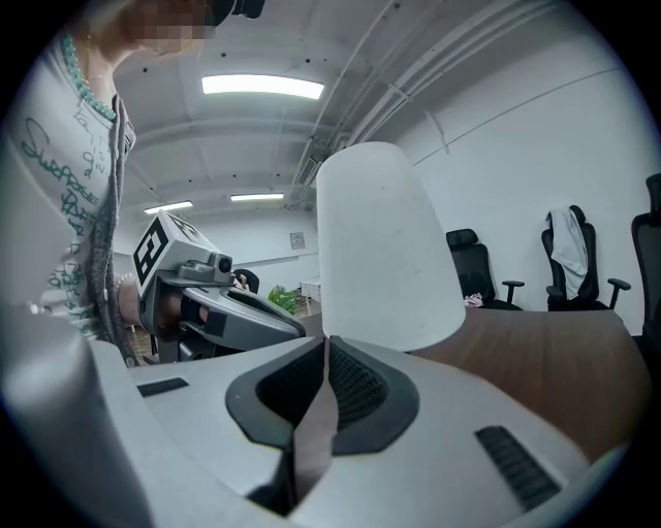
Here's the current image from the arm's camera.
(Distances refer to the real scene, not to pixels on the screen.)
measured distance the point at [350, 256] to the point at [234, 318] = 10.2 centimeters.
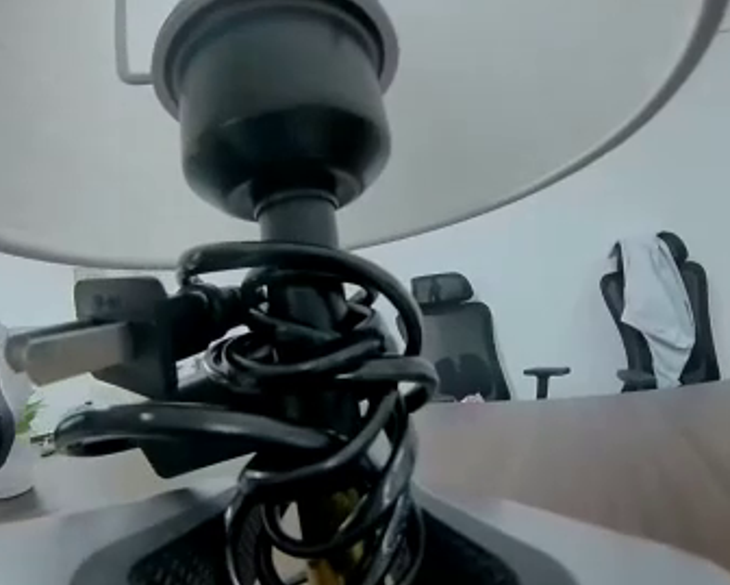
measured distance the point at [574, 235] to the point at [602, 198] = 23.0 centimeters.
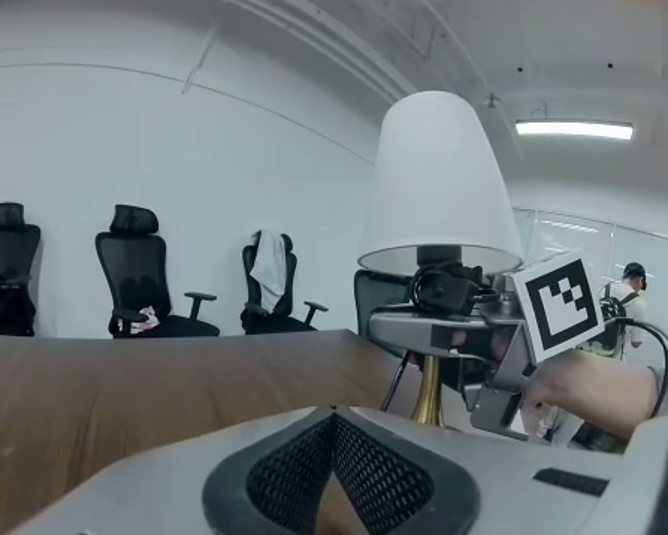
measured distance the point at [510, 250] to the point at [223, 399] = 48.5 centimeters.
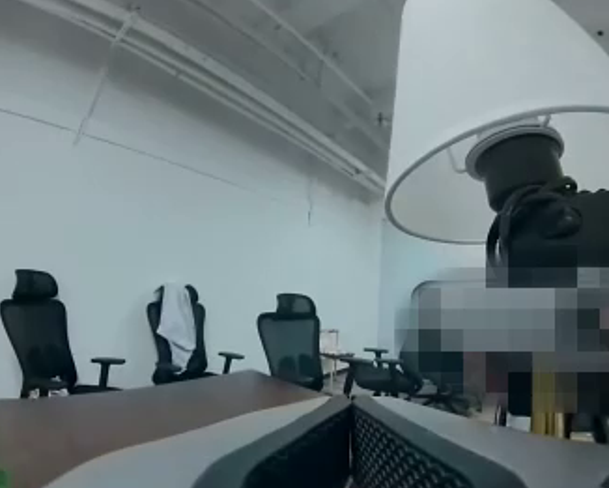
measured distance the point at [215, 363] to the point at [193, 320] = 45.9 centimeters.
